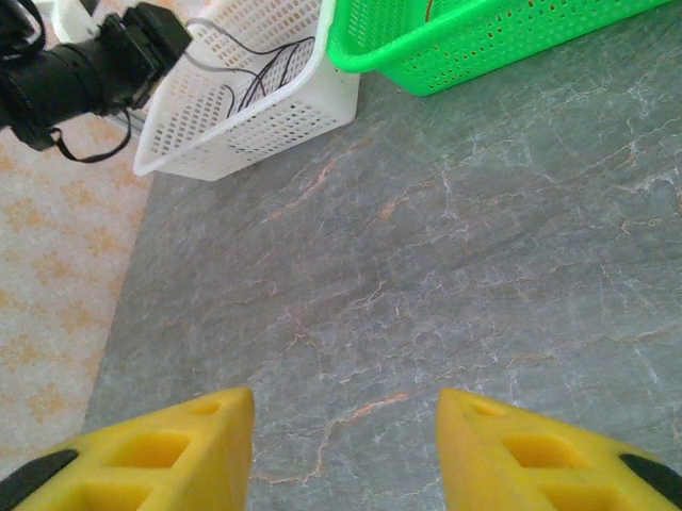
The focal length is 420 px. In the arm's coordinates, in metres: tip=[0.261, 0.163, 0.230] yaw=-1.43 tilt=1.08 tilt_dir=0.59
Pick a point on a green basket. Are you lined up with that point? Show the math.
Green basket: pixel (478, 32)
Spot straight below the gripper: (579, 438)
Offset right in the image ≈ 0.011 m (measured parallel to the ground, though from here the point appears left of the landing spot)
Offset up in the image ≈ 0.276 m
Image right, in the arm's axes = (cos(yaw), sin(yaw)) = (cos(-1.43), sin(-1.43)) = (0.140, -0.990)
Image up, in the arm's axes = (-sin(yaw), cos(yaw)) = (0.990, 0.140)
Move = offset right · image right + offset up · image up = 0.011 · (0.140, -0.990) + 0.276 · (0.990, 0.140) = (0.275, 0.028) m
Target = tip + move = (0.261, 0.163) + (0.275, 0.028) = (0.536, 0.191) m
Distance to move = √(0.275² + 0.028²) = 0.276 m
Lined up (within 0.02 m)? 0.276 ≥ 0.02, so no
